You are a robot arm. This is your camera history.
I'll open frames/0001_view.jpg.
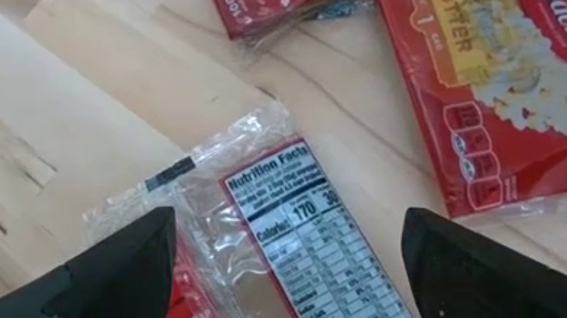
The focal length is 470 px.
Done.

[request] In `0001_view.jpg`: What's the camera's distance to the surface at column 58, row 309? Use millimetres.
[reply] 59 mm.
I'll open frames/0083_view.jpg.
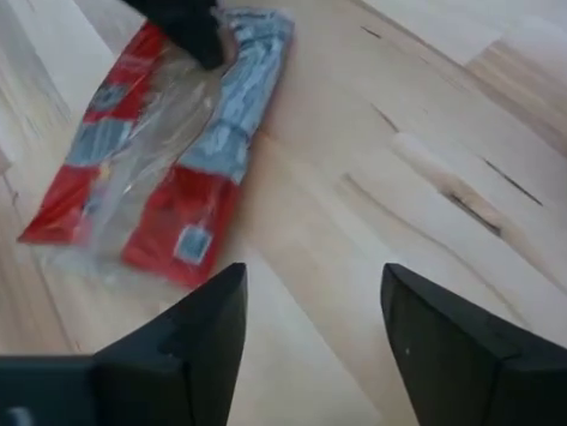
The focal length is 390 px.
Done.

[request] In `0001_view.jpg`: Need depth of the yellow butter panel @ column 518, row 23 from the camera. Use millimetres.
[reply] 198 mm.
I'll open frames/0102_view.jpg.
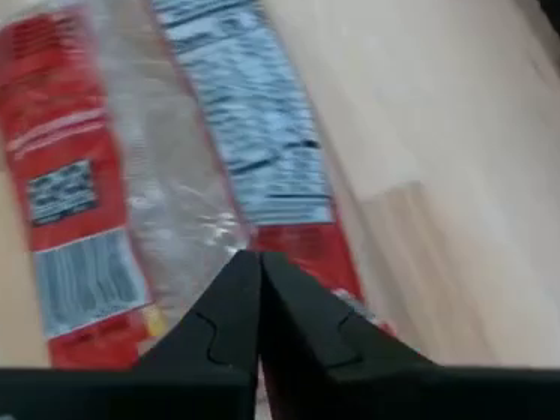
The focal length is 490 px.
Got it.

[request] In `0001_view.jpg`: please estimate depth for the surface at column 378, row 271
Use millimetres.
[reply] 184 mm.
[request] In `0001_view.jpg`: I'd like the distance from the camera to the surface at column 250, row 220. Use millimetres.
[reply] 194 mm.
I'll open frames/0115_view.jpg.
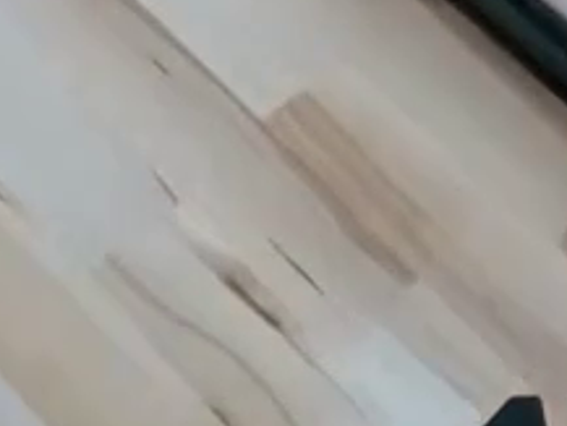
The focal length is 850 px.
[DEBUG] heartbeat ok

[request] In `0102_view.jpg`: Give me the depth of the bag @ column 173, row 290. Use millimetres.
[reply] 151 mm.
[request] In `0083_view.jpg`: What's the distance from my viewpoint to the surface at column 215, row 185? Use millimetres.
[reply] 170 mm.
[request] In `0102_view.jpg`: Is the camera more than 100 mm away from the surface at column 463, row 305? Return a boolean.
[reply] True
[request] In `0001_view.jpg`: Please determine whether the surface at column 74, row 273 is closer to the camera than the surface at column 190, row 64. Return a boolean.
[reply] True
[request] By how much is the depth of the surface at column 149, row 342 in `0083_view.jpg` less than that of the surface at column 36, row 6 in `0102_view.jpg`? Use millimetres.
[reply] 110 mm.
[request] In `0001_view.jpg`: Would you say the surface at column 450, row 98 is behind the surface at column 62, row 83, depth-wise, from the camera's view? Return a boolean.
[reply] False
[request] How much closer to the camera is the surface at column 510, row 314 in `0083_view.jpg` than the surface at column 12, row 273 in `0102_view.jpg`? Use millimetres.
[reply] 21 mm.
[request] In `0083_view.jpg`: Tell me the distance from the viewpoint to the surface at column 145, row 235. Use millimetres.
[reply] 168 mm.
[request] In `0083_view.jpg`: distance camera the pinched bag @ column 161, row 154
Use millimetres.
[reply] 183 mm.
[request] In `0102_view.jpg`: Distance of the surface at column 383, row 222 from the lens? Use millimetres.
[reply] 175 mm.
